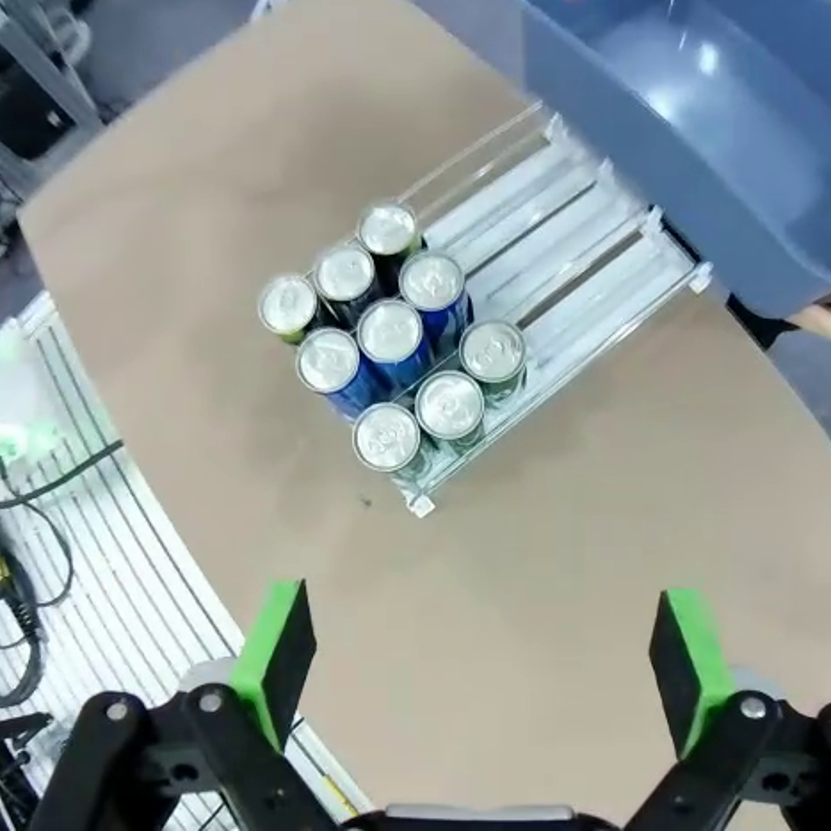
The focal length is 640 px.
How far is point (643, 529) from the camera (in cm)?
59.3
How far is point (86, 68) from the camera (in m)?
1.760
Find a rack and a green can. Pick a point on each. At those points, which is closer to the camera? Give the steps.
Rack: pixel (568, 257), depth ≈ 63.7 cm
Green can: pixel (449, 399), depth ≈ 48.1 cm
Compare the depths: 48.1 < 63.7
Closer: green can
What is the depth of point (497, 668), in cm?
58.0
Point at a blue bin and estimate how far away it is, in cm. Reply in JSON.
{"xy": [739, 96], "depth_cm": 41.3}
